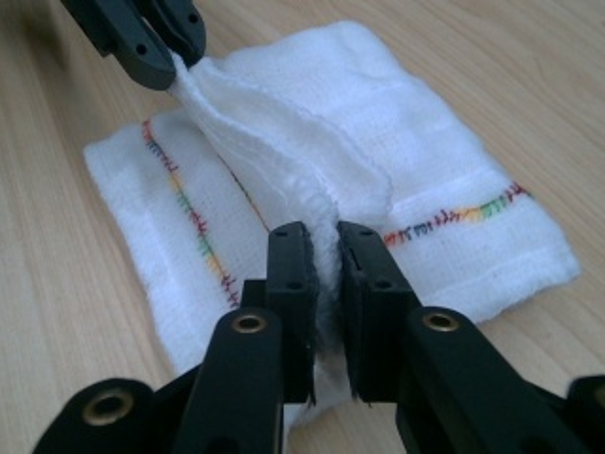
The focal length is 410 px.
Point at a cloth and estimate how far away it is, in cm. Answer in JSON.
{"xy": [311, 137], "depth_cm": 12.3}
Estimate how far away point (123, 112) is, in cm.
19.7
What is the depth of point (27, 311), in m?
0.146
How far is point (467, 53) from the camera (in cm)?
22.8
